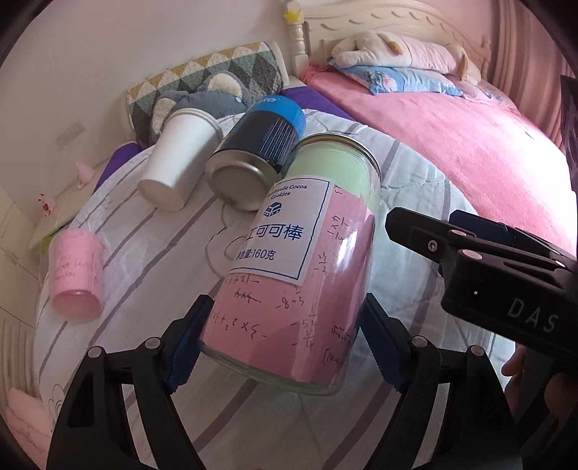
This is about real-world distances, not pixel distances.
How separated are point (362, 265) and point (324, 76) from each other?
1040 mm

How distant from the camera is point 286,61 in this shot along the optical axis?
82.9cm

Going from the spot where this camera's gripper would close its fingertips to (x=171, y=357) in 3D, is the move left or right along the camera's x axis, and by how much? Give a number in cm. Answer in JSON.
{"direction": "left", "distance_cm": 3.9}

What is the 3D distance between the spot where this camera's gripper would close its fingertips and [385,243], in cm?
8.2

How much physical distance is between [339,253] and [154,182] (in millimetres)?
163

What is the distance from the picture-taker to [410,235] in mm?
98

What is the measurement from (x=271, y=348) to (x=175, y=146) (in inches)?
7.54

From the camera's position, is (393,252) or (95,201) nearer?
(393,252)

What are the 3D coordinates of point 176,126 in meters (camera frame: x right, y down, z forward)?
(-0.108, -0.112, 0.185)

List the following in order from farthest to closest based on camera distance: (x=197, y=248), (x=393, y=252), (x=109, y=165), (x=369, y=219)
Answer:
(x=109, y=165), (x=197, y=248), (x=393, y=252), (x=369, y=219)

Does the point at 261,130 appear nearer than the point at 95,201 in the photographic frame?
Yes

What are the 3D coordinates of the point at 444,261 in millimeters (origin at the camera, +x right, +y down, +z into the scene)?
(67, 10, 75)

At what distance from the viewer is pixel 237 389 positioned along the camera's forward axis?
0.11 meters

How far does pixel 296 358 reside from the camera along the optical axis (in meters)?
0.07

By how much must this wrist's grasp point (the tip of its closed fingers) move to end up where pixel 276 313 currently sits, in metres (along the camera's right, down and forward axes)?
(-0.002, -0.009, -0.057)

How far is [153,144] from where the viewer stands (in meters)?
0.72

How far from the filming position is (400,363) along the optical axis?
61mm

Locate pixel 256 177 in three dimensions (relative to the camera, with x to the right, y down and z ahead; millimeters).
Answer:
(-19, -42, 150)

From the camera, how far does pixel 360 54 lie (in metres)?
0.66

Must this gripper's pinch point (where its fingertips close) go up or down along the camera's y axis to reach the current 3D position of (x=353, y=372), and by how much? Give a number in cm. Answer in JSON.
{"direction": "down", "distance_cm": 4.0}

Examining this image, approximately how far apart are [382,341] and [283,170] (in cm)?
10.5

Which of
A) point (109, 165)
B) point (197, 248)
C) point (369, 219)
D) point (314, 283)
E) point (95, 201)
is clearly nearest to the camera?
point (314, 283)

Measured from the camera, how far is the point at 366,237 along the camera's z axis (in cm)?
10.0

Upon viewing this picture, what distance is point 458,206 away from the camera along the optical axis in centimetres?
15.6

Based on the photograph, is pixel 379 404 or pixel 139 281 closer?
pixel 379 404

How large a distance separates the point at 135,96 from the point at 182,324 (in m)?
1.04
